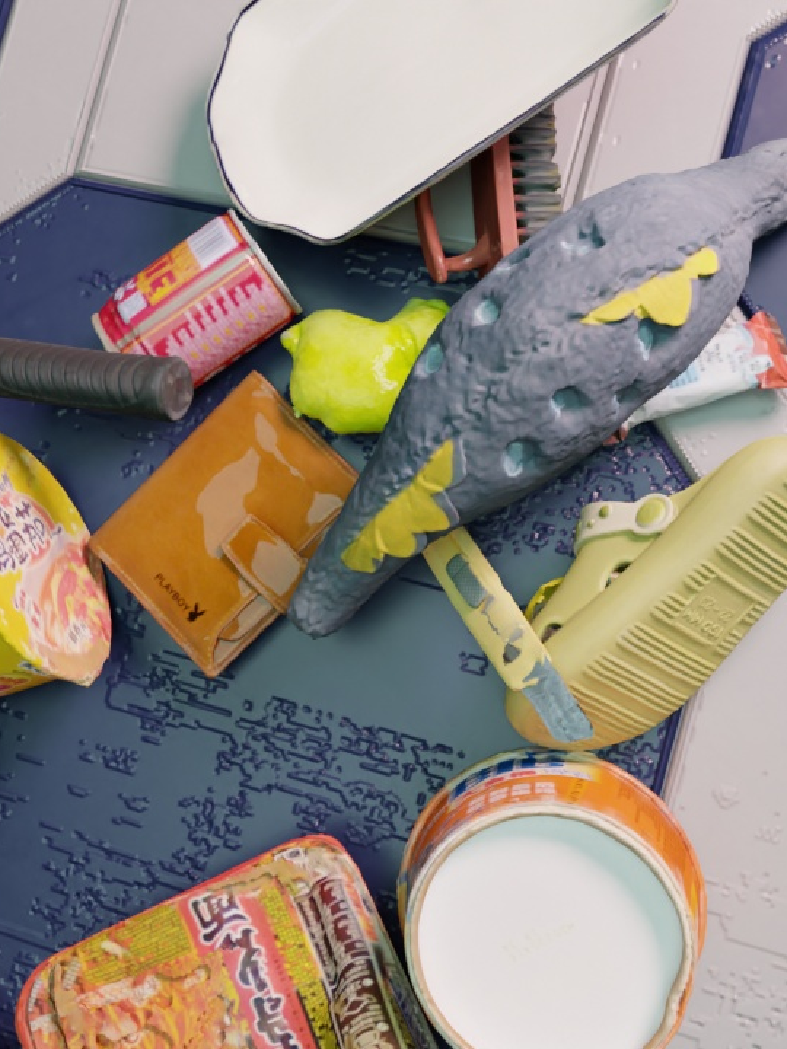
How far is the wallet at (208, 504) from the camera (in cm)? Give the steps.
Opposite edges: (147, 612), (323, 438)
Real size: about 13.0 cm
Size in the image = sqrt((323 - 147)^2 + (612 - 438)^2) = 247 px
Focal length: about 1340 px
Depth = focal length * real size / size in the image = 1340 * 13.0 / 247 = 70.5 cm
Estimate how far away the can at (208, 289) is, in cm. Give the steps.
Opposite edges: (106, 350), (256, 241)
Real size: about 9.7 cm
Size in the image = sqrt((256 - 106)^2 + (350 - 241)^2) = 185 px
Depth = focal length * real size / size in the image = 1340 * 9.7 / 185 = 70.3 cm
